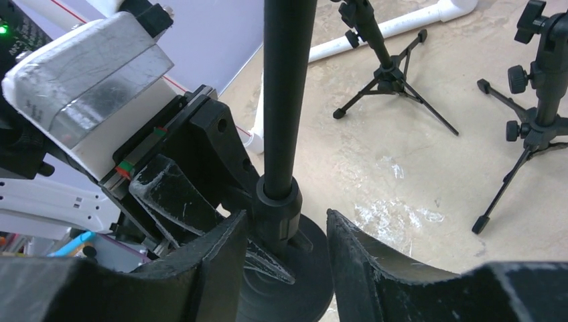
Of the two ends of the x-interval covering the small black tripod seen at x=543, y=125 and the thin black rod seen at x=289, y=15, which, right or left, is set by the thin black rod seen at x=289, y=15?
left
If this photo were rotated 90 degrees clockwise, would the small black tripod seen at x=543, y=125 end up above or below the thin black rod seen at x=289, y=15?
below
